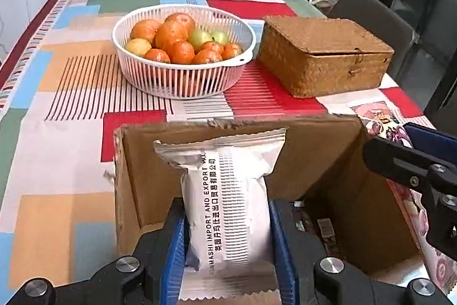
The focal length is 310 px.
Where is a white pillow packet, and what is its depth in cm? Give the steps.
Location: (222, 178)
Edge pixels: (220, 137), (234, 277)
Size in the image = sqrt((234 - 220)**2 + (277 - 137)**2) = 141 px
Physical size ~ 5.0 cm
Depth = focal length * physical size / size in the image = 310 * 5.0 / 141 = 11.0 cm
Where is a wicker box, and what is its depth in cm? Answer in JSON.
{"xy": [318, 57], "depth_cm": 49.9}
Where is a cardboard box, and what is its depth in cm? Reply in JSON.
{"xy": [321, 167], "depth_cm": 31.7}
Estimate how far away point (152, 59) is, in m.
0.461
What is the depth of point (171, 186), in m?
0.284
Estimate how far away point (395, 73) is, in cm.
168.6
